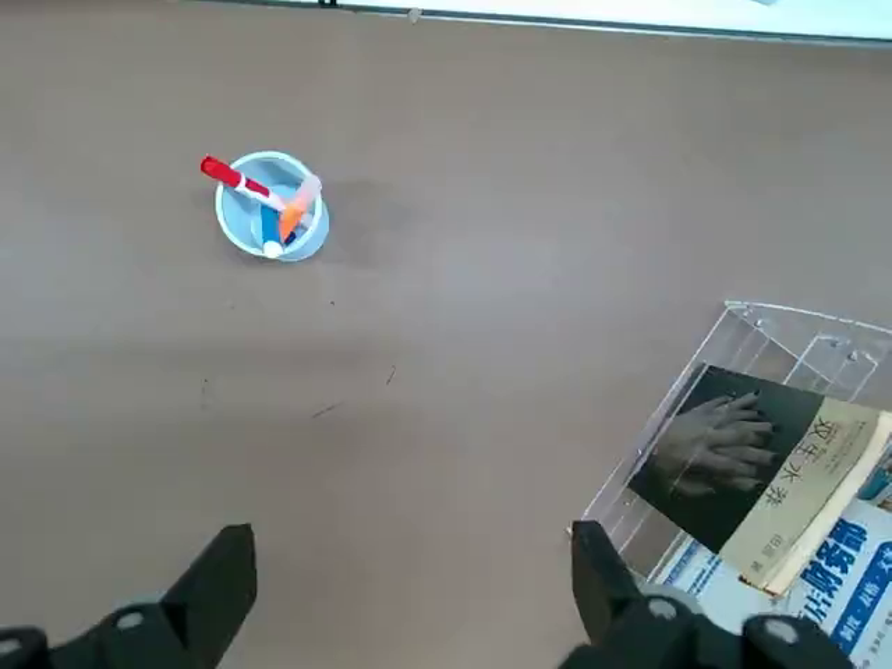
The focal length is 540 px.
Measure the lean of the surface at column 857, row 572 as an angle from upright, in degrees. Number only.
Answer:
13
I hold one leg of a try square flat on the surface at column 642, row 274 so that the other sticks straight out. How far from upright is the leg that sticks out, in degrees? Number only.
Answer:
0
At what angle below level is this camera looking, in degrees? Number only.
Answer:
85
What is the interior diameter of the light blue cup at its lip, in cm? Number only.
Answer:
8.2
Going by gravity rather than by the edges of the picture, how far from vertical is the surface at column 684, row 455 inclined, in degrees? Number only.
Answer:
9
